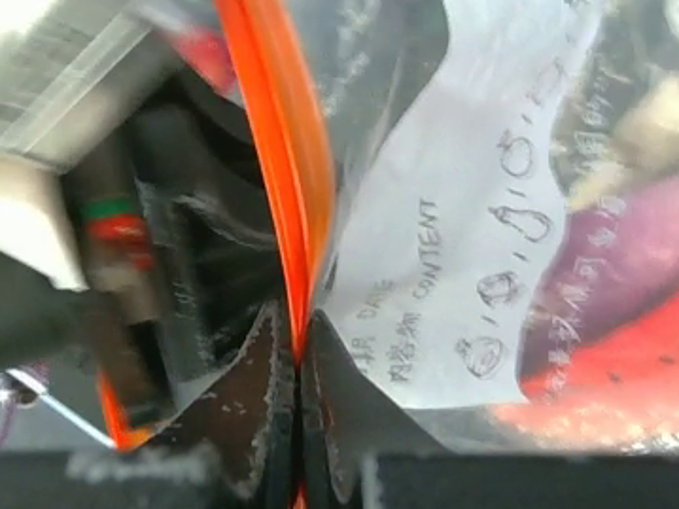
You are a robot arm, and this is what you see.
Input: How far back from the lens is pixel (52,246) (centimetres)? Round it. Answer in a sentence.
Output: From the viewpoint of this photo, pixel (52,246) is 13 cm away.
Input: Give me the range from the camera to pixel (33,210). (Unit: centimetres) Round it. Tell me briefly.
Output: Pixel (33,210) lies at roughly 12 cm from the camera.
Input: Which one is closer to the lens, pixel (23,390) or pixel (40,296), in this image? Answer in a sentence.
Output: When pixel (23,390) and pixel (40,296) are compared by distance to the camera, the closer is pixel (40,296).
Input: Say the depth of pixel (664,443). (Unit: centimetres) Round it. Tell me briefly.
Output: Pixel (664,443) appears at a camera distance of 30 cm.
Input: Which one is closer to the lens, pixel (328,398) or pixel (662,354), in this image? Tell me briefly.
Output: Depth-wise, of pixel (328,398) and pixel (662,354), the nearer is pixel (328,398).
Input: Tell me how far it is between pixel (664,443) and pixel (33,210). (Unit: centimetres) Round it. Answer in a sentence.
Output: The segment joining pixel (664,443) and pixel (33,210) has a length of 26 cm.
